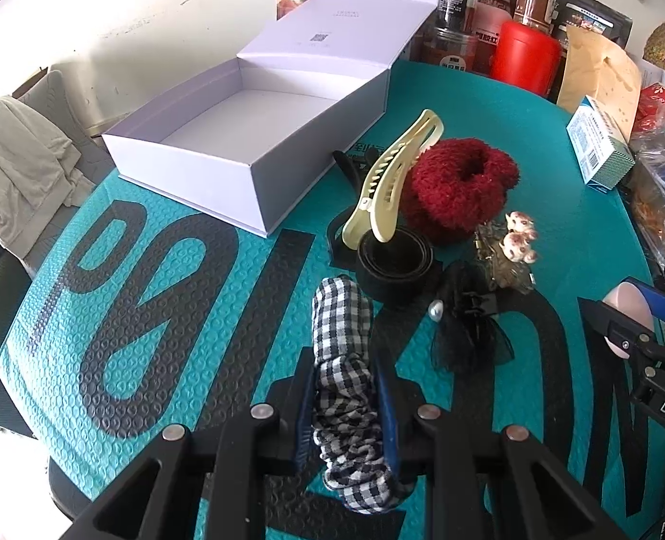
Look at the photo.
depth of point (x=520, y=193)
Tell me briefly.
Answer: 229mm.
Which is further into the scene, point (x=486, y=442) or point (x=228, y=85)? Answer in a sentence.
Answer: That's point (x=228, y=85).
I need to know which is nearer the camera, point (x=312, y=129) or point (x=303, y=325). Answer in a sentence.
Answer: The closer one is point (x=303, y=325).
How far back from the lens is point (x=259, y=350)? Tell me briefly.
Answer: 153mm or so.
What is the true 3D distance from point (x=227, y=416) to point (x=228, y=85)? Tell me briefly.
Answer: Around 404mm, point to point.
